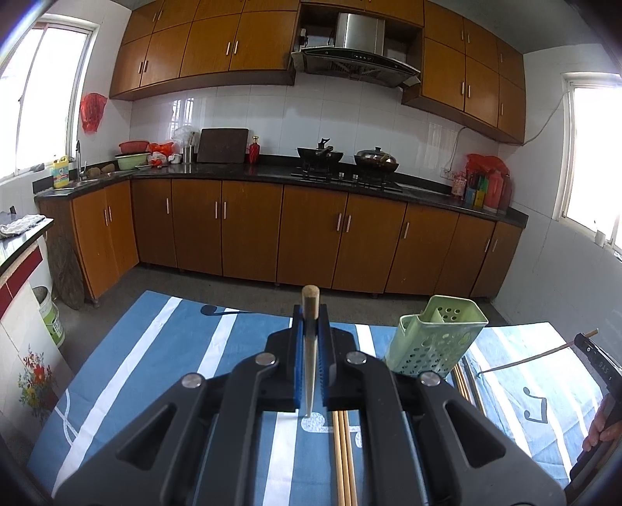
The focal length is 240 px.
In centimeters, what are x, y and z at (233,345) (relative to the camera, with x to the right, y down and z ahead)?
(-12.7, 15.1, 36.3)

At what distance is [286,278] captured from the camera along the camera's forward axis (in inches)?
61.20

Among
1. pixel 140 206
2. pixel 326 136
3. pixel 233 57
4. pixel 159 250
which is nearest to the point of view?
pixel 233 57

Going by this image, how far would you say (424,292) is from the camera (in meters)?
1.591

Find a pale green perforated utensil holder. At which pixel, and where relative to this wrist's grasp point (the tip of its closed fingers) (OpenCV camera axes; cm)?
[435, 342], offset (17.2, 8.6, 14.8)

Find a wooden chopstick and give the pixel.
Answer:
(310,350)

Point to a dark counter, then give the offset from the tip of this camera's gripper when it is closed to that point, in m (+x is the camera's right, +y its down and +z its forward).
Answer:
(272,171), offset (-0.237, -0.549, 1.292)

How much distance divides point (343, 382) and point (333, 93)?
1.942 m

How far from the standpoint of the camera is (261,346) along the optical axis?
1.222ft

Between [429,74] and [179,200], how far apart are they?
186.9 cm

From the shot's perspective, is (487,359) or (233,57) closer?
(487,359)

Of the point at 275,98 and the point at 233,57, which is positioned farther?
the point at 275,98

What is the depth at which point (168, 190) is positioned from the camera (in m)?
1.297

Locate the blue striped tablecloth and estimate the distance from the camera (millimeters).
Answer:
(155, 370), 275 millimeters

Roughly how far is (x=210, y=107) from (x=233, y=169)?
0.748 meters

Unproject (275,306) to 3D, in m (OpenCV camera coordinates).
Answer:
(-0.211, 0.319, 1.437)

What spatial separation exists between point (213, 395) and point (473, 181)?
2.221 m

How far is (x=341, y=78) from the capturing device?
1.473m

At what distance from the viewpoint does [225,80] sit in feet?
4.401

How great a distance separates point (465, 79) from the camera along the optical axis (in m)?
1.099

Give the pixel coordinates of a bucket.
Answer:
(51,315)

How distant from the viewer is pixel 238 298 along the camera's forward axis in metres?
1.451
